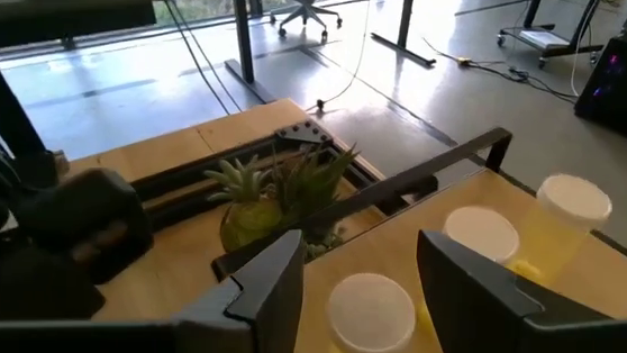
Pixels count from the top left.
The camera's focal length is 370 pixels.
A gripper sweeps horizontally across the image from the left edge to the right edge. Which does it pass first, the white cap seen at [371, 309] or the pale yellow bottle seen at [570, 210]? Answer: the white cap
Quick one, camera's view: which side of the pale yellow bottle seen at [570, 210] is farther from the gripper, right or left? Answer: right
